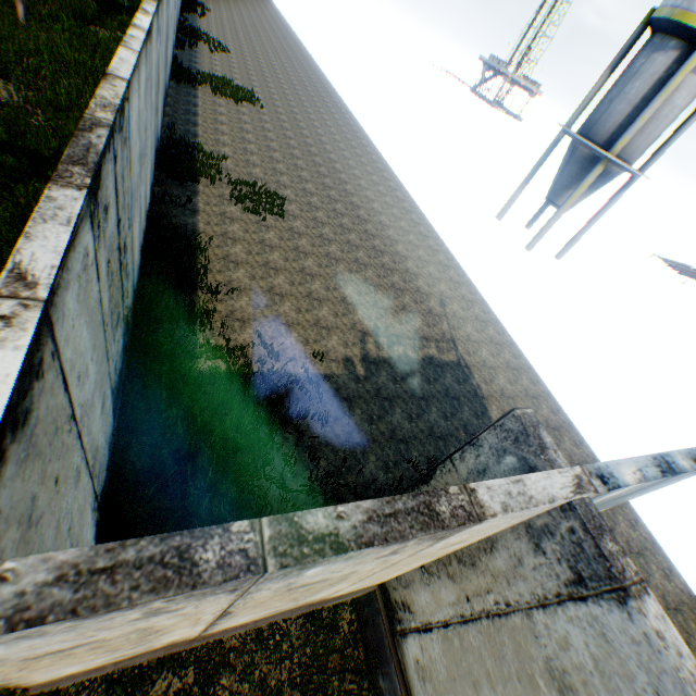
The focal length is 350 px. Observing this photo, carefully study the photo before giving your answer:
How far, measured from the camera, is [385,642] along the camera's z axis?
4082 mm

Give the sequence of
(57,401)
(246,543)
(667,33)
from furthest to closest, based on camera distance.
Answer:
(667,33)
(57,401)
(246,543)

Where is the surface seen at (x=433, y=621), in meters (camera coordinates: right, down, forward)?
(0.85, 2.72, 3.47)

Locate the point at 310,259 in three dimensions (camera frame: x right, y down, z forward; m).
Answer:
(-1.09, -2.56, 10.07)

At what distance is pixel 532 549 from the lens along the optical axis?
260cm

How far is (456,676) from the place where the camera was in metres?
3.17

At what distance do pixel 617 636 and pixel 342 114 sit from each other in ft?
87.4

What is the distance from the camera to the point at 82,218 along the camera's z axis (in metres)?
2.40

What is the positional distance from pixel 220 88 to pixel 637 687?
20824 millimetres

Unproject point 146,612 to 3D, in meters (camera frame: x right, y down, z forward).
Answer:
(-0.83, 1.10, 1.44)

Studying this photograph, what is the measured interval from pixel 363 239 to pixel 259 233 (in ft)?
12.7

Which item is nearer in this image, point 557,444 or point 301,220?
point 557,444

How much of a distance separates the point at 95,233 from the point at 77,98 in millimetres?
11049

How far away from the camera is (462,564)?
3.18 metres

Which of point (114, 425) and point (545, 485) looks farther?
point (114, 425)

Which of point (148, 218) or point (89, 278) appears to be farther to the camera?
point (148, 218)

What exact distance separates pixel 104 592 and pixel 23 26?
19.1 metres

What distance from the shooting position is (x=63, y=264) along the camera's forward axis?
2068 mm

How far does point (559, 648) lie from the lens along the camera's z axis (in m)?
2.39

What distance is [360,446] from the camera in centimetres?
657

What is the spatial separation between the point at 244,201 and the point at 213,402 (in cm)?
716

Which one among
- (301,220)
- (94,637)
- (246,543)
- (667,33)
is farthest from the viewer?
(667,33)

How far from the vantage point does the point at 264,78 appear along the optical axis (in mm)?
20906
